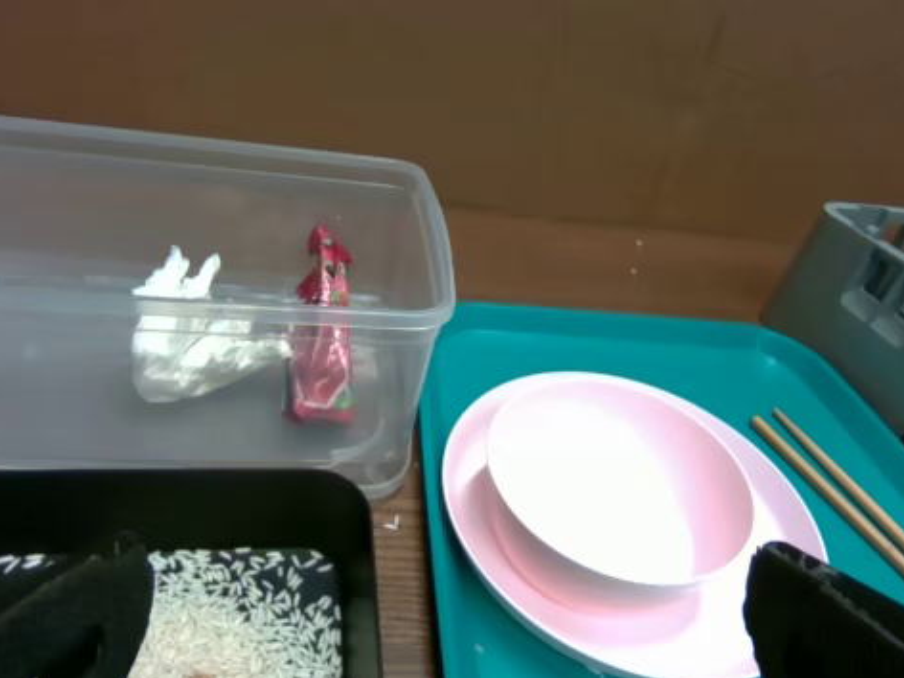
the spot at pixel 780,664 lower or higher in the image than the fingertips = lower
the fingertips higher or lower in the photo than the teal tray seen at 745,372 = lower
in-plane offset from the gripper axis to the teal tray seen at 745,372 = 212 millimeters right, then 142 millimeters down
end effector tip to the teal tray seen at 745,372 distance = 412 millimeters
